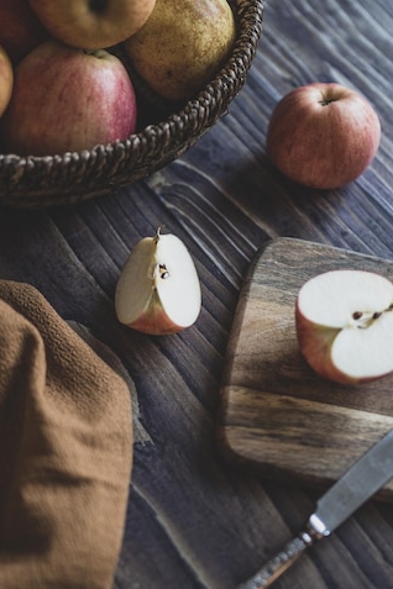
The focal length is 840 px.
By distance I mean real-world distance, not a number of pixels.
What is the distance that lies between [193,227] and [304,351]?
177 millimetres

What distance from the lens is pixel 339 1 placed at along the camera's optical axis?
99 cm

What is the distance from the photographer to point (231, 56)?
72 centimetres

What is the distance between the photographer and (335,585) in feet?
1.92

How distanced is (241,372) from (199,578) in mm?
161

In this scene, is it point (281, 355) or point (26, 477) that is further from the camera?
point (281, 355)

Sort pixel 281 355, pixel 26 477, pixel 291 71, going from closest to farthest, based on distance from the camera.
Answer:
pixel 26 477 < pixel 281 355 < pixel 291 71

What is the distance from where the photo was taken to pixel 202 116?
0.68 meters

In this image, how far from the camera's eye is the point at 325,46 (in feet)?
3.10

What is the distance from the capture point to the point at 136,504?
1.98 feet

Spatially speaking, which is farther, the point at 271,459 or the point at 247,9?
the point at 247,9

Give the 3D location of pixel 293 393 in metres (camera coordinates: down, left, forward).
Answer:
(0.08, -0.08, 0.66)

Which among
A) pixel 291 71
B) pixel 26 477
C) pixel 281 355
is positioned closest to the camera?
pixel 26 477

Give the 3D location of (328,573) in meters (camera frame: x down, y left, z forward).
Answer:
(0.19, -0.09, 0.59)

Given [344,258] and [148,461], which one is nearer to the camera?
[148,461]

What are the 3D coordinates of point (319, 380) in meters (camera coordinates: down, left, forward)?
(0.07, -0.10, 0.67)

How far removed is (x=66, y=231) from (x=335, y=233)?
0.25 metres

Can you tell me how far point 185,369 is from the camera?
2.22ft

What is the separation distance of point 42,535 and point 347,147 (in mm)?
438

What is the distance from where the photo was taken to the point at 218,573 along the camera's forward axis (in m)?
0.58

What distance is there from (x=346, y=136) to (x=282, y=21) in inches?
10.1

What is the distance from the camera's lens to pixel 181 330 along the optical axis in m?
0.69

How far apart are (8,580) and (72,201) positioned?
300 mm
